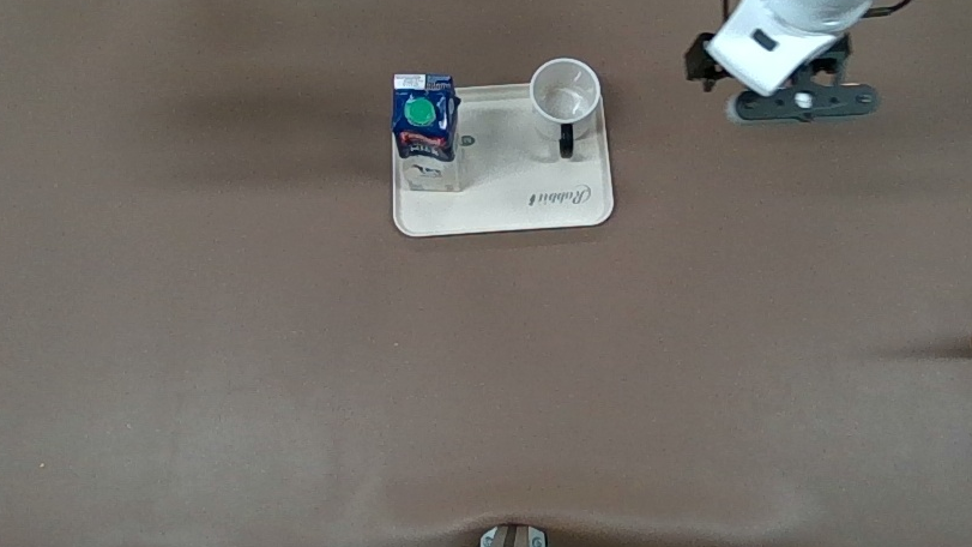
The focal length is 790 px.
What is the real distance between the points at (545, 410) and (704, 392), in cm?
20.4
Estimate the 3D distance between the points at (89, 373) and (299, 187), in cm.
36.0
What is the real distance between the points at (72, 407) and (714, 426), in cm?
82.7
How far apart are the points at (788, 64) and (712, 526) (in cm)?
61.5
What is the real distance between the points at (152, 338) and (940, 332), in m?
1.038
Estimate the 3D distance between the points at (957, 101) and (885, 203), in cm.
20.5
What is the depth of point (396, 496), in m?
0.976
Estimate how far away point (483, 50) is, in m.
1.195
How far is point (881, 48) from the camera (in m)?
1.183
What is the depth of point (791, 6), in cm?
59.1
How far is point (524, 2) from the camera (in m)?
1.219
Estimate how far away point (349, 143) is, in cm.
114.6
